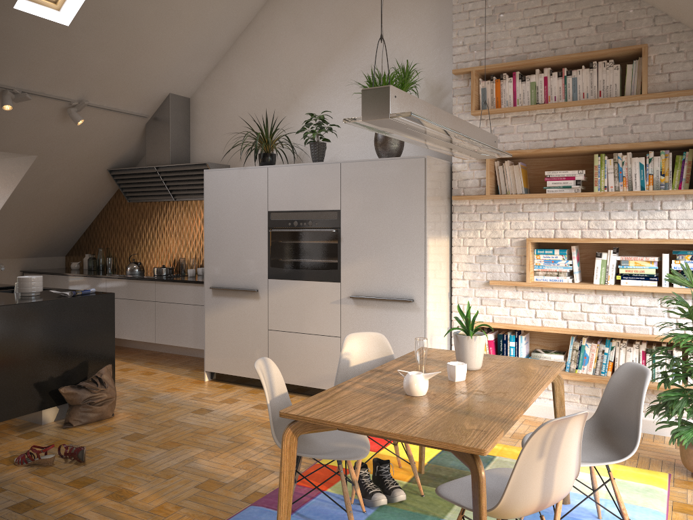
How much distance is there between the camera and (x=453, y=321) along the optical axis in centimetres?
497

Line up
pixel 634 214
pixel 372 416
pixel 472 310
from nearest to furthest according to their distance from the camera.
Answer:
pixel 372 416
pixel 634 214
pixel 472 310

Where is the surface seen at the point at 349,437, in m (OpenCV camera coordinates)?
(0.01, 0.98, 2.91)

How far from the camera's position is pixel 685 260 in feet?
13.7

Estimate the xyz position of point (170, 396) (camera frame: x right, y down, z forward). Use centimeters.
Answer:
(-151, 139, 517)

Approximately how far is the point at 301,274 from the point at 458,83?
2059 millimetres

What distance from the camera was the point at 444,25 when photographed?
529 cm

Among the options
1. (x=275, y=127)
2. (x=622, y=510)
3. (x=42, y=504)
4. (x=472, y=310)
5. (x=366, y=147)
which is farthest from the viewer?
(x=275, y=127)

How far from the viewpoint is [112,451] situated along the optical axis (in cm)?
388

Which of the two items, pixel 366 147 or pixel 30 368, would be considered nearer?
pixel 30 368

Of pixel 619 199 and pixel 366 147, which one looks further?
pixel 366 147

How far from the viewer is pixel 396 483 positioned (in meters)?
3.19

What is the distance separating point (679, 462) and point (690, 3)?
2.82 m

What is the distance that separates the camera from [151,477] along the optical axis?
138 inches

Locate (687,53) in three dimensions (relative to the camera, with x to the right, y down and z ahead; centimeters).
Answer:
(235, -124, 412)

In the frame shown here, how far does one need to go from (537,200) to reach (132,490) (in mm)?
3408

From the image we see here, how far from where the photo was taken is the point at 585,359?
4.50m

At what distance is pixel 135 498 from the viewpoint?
3213 millimetres

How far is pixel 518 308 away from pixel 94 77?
442 cm

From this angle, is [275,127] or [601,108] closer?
[601,108]

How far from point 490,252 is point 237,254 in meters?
2.24

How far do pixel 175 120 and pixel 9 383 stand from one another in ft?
11.0

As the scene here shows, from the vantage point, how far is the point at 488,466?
3.59m
